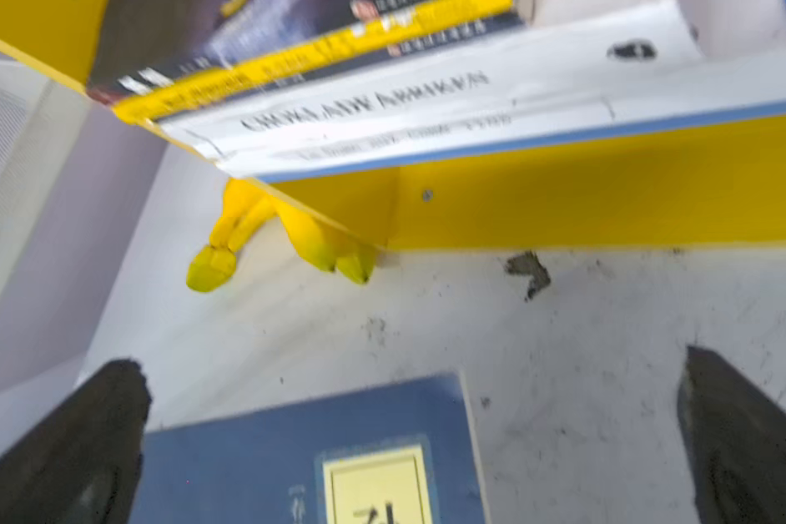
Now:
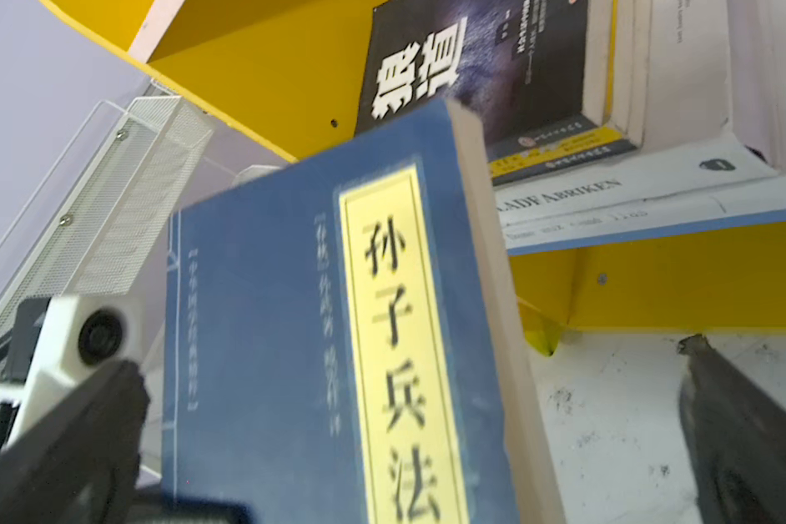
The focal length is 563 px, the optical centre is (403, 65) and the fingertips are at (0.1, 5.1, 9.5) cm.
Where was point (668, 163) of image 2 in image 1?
[565, 48]
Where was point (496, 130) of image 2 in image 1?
out of view
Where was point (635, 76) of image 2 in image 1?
out of view
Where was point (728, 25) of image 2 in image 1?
out of view
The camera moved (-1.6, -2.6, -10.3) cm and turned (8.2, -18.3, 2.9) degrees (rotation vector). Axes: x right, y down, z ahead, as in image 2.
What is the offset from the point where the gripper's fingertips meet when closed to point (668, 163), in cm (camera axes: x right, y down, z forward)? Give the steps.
In image 1: (565, 48)
Lens distortion: small
With the camera's turn undone = (565, 48) rotated by (-8.2, 18.3, -2.9) degrees = (791, 119)
Parallax in x = 791 - 668 = 123 px
Pixels from centre = 791 - 403 = 388 px
Depth = (focal length × move right - pixels from centre × move ahead) / parallax = (563 × (-1.6) - 388 × (-10.3)) / 123 = (-900.8 - (-3996.4)) / 123 = 3095.6 / 123 = 25.2 cm
Right of the camera ≈ 11.9 cm
Down from the camera ≈ 4.1 cm
From the fingertips = (right, down, depth) - fingertips = (11.9, 4.1, 25.2) - (0.1, 5.1, 9.5) = (11.8, -1.0, 15.7) cm
Would the fingertips close on that exact spot? no
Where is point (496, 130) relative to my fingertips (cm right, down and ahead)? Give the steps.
In image 1: out of view, so can't triangulate
Depth ≈ 28.4 cm
Right of the camera ≈ 4.7 cm
Down from the camera ≈ 3.1 cm
From the fingertips = (right, down, depth) - fingertips = (4.7, 3.1, 28.4) - (0.1, 5.1, 9.5) = (4.6, -2.0, 18.9) cm
Would the fingertips close on that exact spot? no
